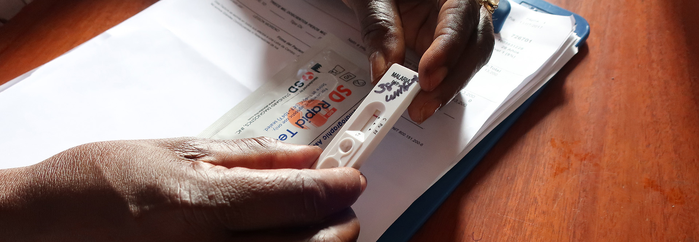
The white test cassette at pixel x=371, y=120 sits 22.7 cm from the camera.
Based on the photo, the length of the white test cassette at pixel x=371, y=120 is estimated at 6.4 cm.
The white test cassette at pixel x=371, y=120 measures 1.9 cm across.
